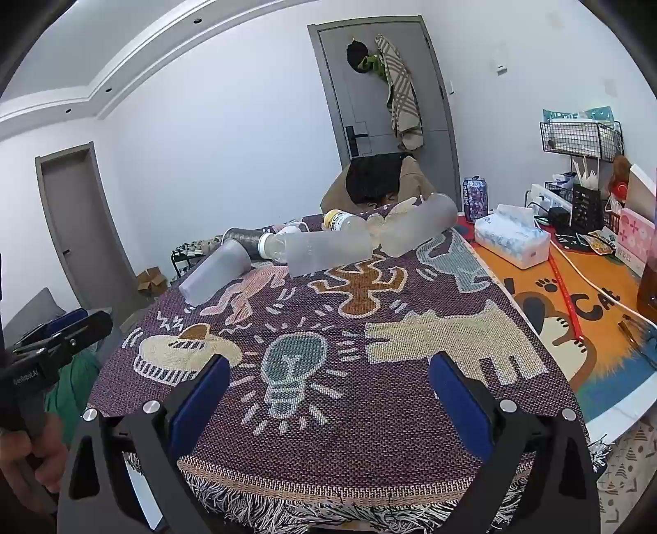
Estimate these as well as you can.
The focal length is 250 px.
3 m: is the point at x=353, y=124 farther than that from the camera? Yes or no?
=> No.
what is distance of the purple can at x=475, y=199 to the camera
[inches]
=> 19.9 in.
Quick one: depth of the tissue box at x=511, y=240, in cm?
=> 33.8 cm.
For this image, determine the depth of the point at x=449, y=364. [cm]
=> 9.2 cm.
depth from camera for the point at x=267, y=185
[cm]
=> 184.2 cm.
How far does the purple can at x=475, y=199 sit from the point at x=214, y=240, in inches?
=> 76.6 in.
